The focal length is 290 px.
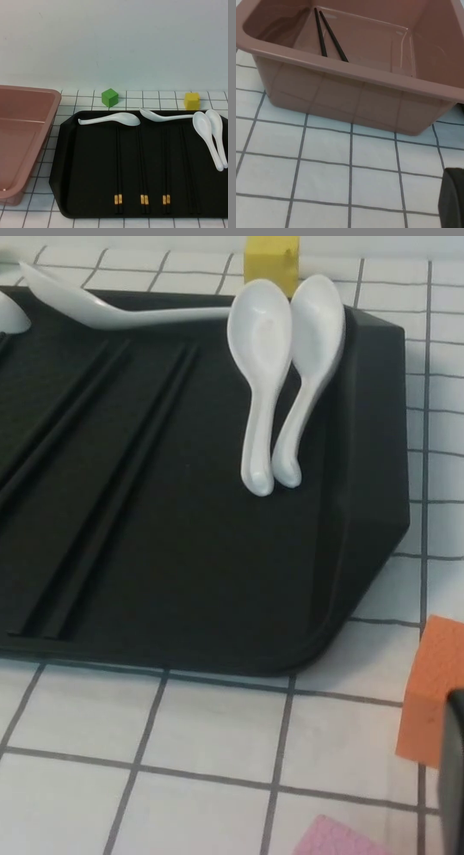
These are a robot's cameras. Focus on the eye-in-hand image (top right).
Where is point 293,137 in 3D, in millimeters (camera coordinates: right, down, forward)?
(-55, 23, 275)

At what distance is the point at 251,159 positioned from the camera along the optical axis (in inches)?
9.82

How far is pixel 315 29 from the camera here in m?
0.425

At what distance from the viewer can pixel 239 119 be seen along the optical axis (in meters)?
0.278

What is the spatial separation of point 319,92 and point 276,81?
4.0 cm

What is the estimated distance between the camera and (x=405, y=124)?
288mm

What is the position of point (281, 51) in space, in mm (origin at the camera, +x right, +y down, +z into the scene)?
(-52, -48, 218)

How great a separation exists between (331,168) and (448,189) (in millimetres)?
164

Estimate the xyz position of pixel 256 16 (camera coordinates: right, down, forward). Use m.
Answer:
(-0.083, -0.087, 0.259)

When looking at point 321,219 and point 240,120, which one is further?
point 240,120

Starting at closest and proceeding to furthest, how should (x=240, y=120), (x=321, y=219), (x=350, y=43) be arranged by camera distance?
(x=321, y=219) < (x=240, y=120) < (x=350, y=43)

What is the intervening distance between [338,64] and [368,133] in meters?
0.101

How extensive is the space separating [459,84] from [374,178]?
12.2 centimetres

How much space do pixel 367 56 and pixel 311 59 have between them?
0.644 feet

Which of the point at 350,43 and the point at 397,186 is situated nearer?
the point at 397,186

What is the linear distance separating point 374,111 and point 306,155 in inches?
3.00

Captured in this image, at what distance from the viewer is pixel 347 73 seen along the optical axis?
21.9 cm

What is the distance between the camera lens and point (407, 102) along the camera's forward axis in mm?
254

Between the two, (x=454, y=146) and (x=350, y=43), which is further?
(x=350, y=43)

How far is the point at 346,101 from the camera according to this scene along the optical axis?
0.267m

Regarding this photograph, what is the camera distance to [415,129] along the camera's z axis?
294 mm

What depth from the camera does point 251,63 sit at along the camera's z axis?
33.9 centimetres

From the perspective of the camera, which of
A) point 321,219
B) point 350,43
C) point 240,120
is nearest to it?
point 321,219
